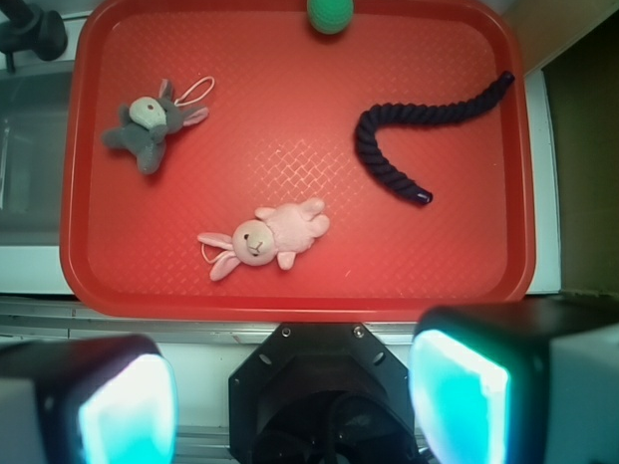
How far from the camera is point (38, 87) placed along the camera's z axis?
28.1 cm

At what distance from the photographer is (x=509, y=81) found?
29.6cm

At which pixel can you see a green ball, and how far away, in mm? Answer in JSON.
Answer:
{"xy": [330, 10], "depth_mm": 274}

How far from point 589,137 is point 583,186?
0.043 metres

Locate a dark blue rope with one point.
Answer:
(419, 115)

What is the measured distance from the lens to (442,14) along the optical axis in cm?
30.8

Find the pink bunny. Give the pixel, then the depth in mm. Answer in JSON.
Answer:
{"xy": [266, 236], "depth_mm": 252}

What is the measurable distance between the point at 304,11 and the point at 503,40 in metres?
0.192

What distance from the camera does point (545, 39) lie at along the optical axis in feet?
0.882

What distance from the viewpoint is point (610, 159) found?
25.5 centimetres

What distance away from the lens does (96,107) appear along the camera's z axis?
281 mm

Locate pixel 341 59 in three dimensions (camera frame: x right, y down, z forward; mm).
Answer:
(30, -160, 302)

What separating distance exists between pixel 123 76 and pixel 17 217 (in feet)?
0.532

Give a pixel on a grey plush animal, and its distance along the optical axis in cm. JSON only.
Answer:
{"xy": [147, 130], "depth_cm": 25.2}

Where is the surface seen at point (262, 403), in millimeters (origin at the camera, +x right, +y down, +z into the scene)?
(-34, 126, 234)

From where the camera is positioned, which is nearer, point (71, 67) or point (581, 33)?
point (581, 33)

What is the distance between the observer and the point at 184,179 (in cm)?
28.2

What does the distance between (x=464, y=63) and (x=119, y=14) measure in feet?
1.084

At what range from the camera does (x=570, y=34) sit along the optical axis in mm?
241
